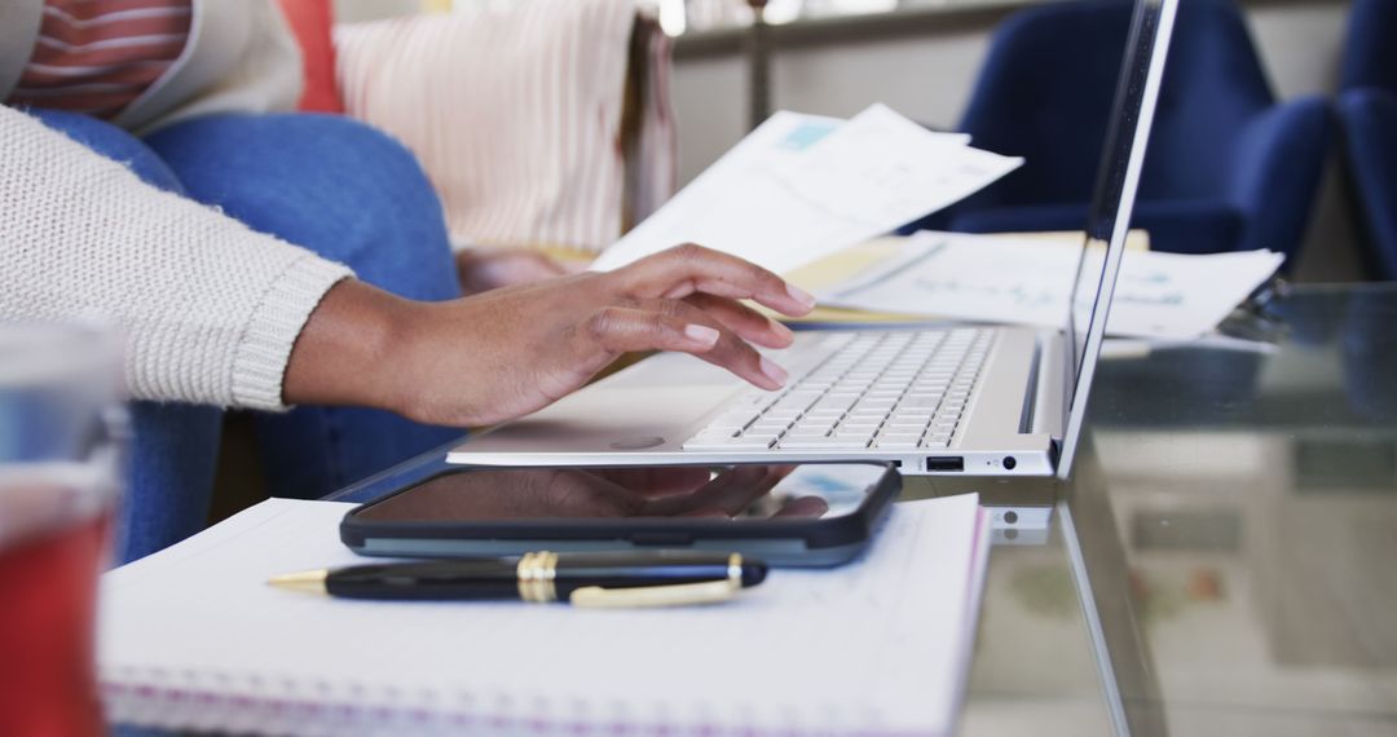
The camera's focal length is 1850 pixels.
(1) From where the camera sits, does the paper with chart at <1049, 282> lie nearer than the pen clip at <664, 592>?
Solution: no
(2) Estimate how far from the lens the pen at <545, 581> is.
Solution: 450 millimeters
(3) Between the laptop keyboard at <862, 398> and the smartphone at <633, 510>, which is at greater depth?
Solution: the laptop keyboard
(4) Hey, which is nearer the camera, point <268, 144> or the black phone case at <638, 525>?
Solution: the black phone case at <638, 525>
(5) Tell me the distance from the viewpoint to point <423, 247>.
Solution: 1003 millimeters
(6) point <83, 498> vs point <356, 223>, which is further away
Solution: point <356, 223>
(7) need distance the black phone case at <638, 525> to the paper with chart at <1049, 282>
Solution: 728 millimeters
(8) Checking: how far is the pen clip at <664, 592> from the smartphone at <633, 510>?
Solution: 79 millimeters
